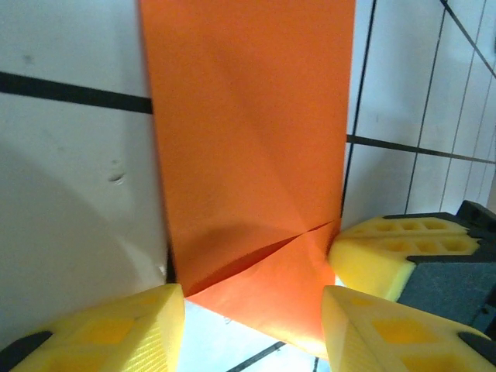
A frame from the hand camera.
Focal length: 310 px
**How much should the hand move in the plane normal to the approach direction to point right at the orange paper @ (x=250, y=75)? Answer in mm. Format: JSON Use signs: + is right and up.**
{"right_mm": 0, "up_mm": 61}

**In the direction the gripper is pointing, how far off is the orange paper @ (x=250, y=75)? Answer in mm. Format: JSON**
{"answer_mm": 38}

